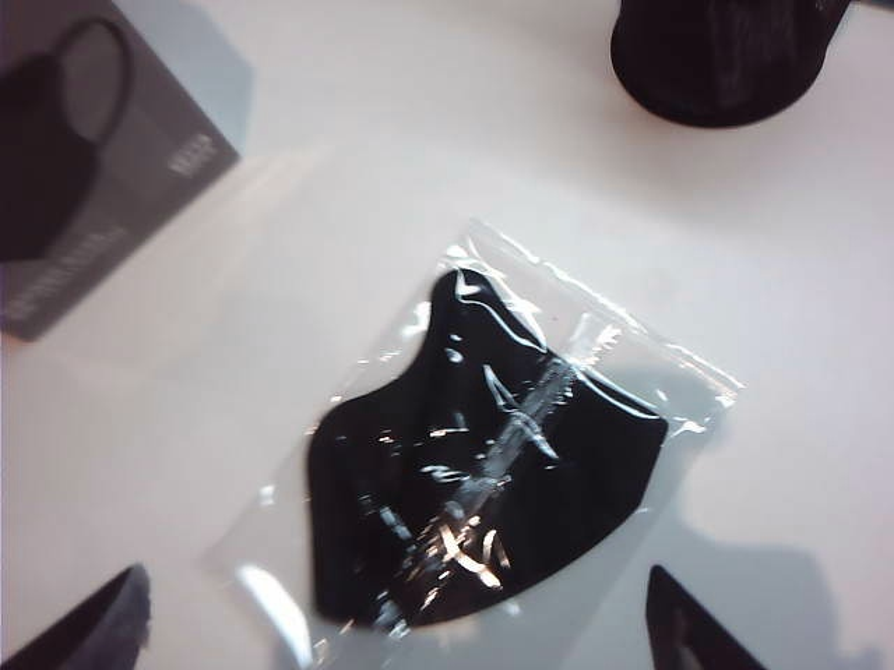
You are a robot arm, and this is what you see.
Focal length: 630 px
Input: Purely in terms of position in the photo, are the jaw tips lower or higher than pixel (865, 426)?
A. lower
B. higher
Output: A
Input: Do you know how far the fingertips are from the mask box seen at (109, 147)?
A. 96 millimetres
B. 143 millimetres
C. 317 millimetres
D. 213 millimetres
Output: D
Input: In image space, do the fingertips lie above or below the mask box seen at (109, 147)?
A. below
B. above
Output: A
